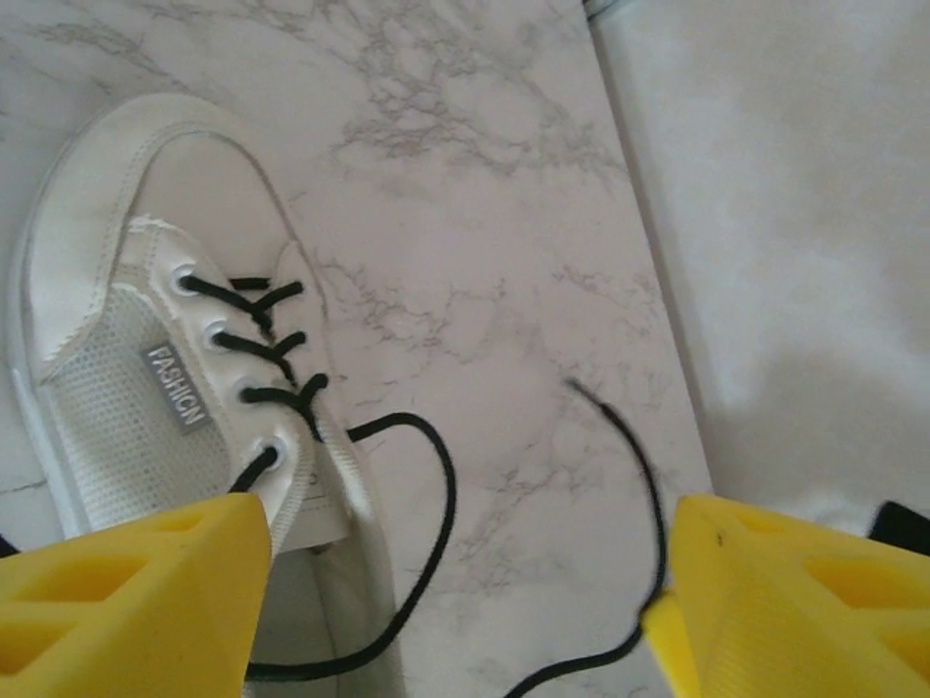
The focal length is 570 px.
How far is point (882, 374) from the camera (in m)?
0.510
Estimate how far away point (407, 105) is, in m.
0.346
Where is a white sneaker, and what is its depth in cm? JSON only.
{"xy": [169, 356], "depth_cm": 15.8}
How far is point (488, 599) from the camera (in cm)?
30.1
